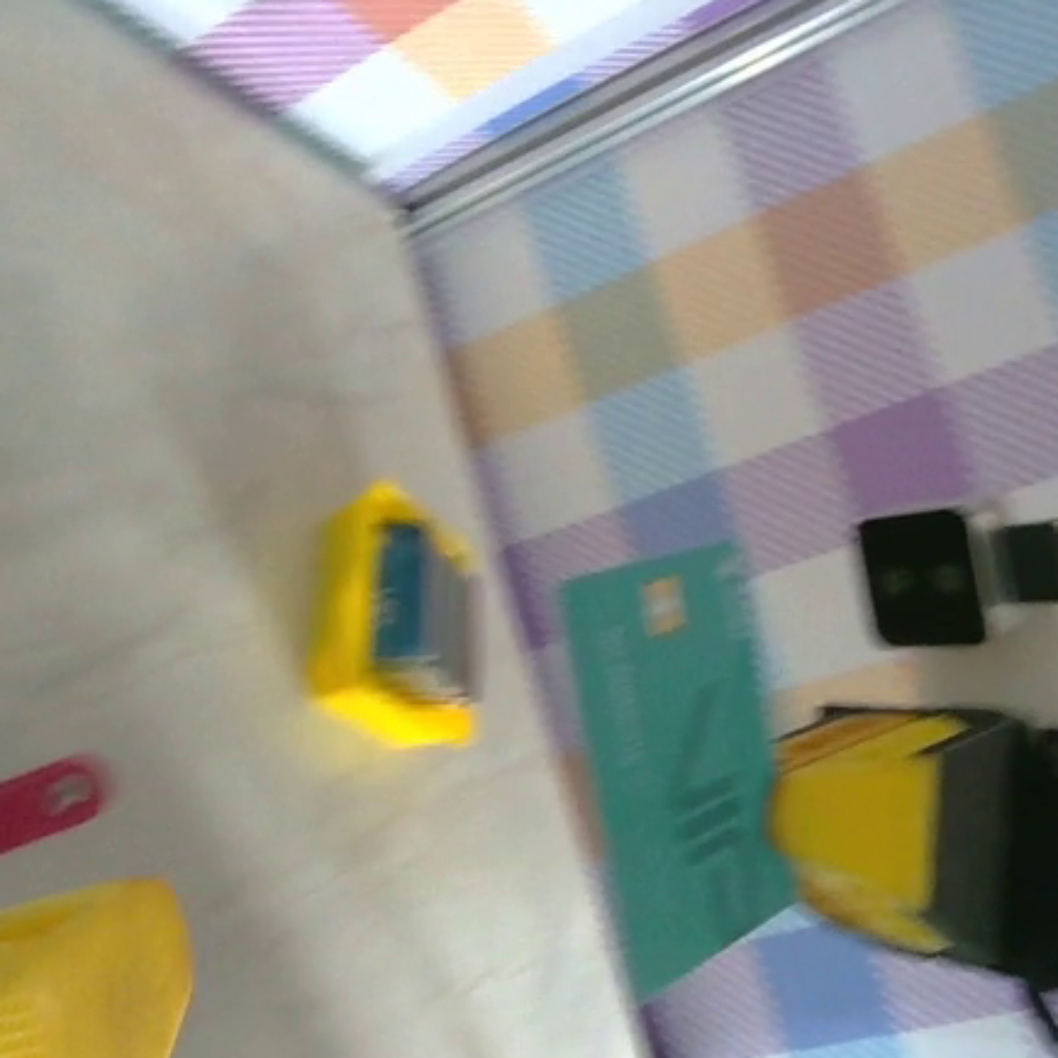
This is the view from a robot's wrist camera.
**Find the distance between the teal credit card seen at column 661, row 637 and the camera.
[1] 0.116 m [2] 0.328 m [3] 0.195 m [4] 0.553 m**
3

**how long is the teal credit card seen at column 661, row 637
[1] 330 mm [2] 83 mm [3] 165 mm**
2

